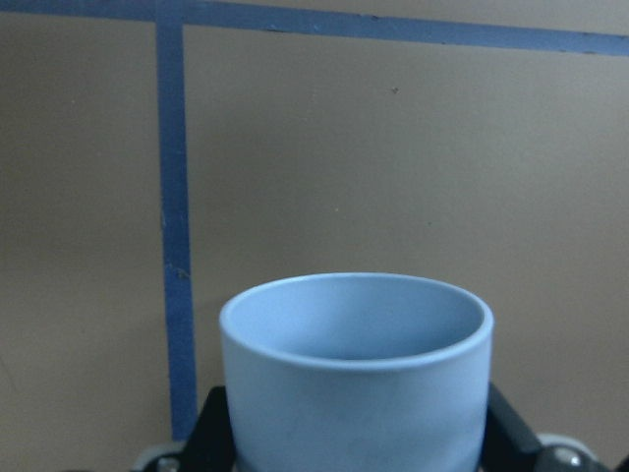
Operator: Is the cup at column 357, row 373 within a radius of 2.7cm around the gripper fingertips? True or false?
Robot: False
